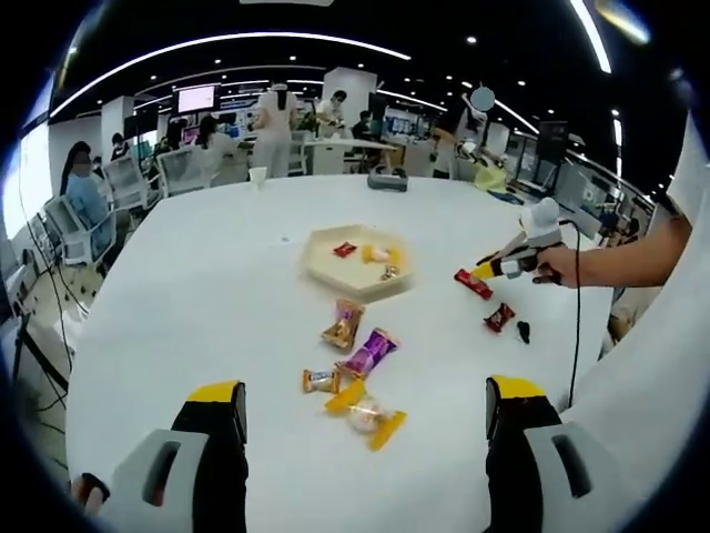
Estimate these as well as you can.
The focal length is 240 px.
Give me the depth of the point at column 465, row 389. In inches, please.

Close to 10.4 inches.

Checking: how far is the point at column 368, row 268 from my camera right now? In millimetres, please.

It's 478 millimetres away.

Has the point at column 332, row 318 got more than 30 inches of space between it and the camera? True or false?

False

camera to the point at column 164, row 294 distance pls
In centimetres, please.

I'd say 35.7 centimetres.

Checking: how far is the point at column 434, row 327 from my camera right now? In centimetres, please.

That's 36.7 centimetres.

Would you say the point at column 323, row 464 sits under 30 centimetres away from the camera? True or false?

True

